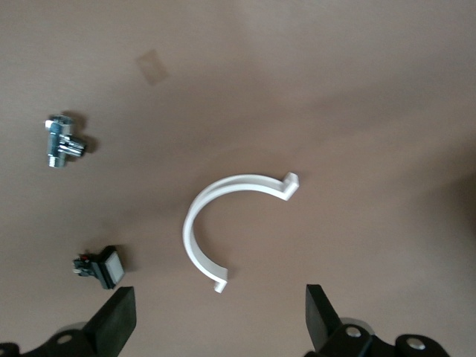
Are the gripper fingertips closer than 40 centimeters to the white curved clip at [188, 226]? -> Yep
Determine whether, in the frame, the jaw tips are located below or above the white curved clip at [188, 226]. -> Below
